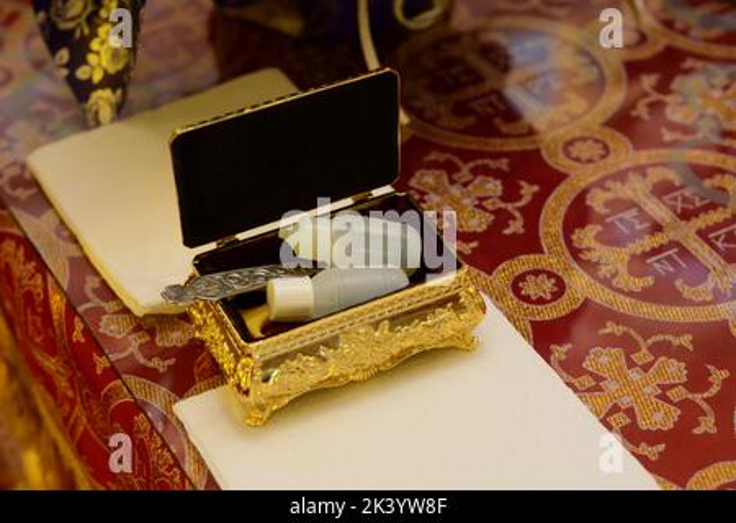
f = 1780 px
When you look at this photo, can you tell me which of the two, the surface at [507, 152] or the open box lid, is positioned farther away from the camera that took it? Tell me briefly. The surface at [507, 152] is the more distant one.
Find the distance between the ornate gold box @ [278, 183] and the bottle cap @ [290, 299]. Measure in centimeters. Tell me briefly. Just about 7.0 cm.
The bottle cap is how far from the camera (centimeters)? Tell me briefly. I'd say 78.6 cm.
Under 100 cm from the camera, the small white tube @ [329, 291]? yes
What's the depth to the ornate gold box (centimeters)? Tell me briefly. It's roughly 83.2 cm from the lens.
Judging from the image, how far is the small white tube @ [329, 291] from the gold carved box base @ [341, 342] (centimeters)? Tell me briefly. Around 2.3 cm, point to point.
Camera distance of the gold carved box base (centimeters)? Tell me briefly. Around 78.8 cm.
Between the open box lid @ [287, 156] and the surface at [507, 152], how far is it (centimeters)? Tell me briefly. The distance is about 19.0 cm.
